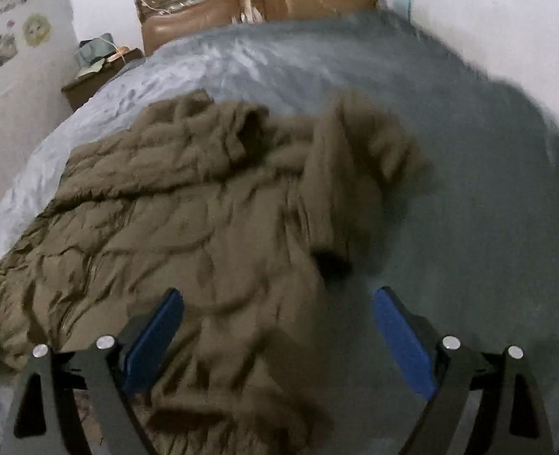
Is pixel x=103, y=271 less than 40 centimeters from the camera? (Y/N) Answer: Y
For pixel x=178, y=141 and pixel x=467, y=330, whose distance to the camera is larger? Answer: Pixel x=178, y=141 sits farther back.
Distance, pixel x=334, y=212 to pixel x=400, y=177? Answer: Roughly 14.4 centimeters.
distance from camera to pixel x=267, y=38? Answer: Around 108.0 centimeters.
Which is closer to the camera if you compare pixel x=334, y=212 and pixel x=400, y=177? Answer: That's pixel x=334, y=212.
